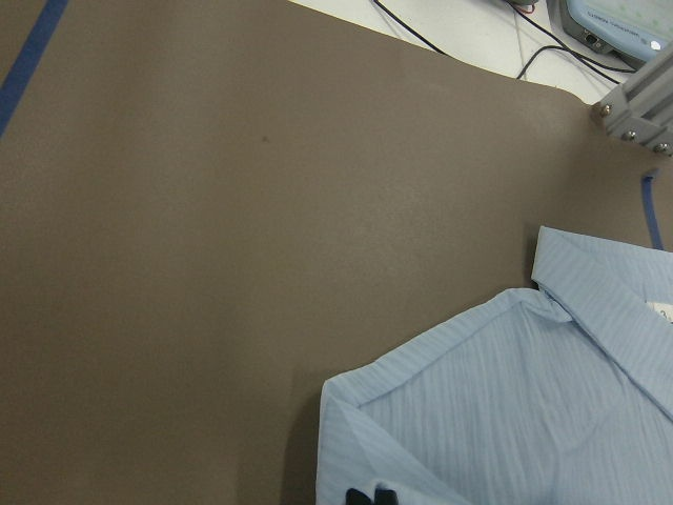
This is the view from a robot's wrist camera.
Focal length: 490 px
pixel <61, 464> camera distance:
6.9in
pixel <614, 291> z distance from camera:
12.0in
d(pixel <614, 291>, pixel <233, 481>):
9.8in
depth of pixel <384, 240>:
10.5in
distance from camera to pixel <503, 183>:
12.5in
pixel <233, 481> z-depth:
7.5in
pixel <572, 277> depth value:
11.5in
